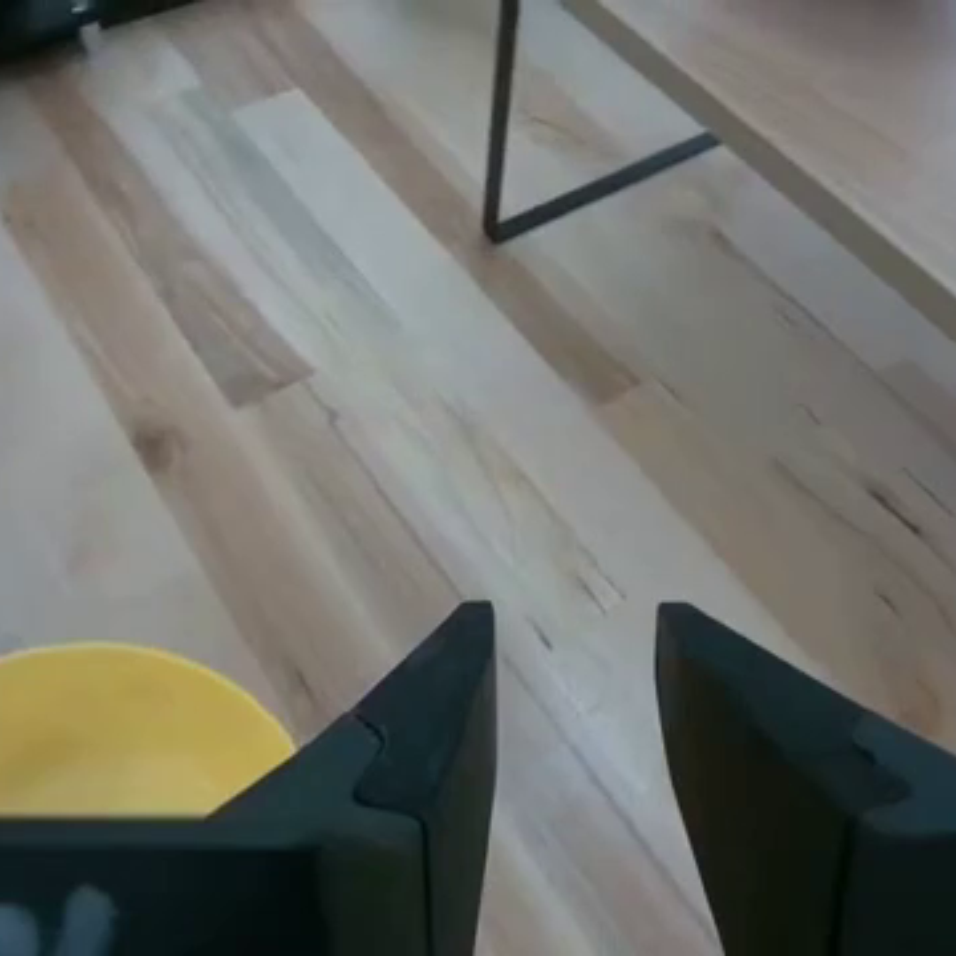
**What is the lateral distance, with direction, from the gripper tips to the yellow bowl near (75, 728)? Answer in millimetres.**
Left 117 millimetres

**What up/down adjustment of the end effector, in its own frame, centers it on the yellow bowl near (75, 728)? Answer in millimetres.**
Down 80 millimetres

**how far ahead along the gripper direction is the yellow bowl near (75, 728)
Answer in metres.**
0.088 metres

